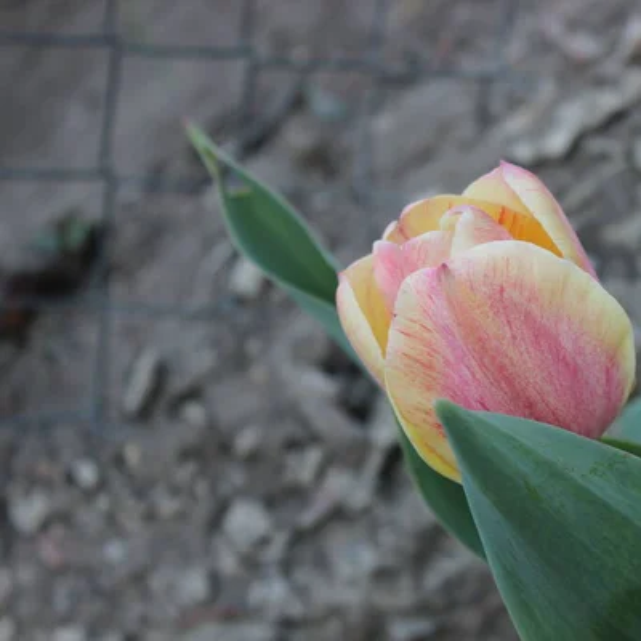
The physical width of the yellow and pink tulip @ (487, 314) comes out to two inches.
The camera sees the long green leaf @ (313, 294) at a depth of fifteen inches.
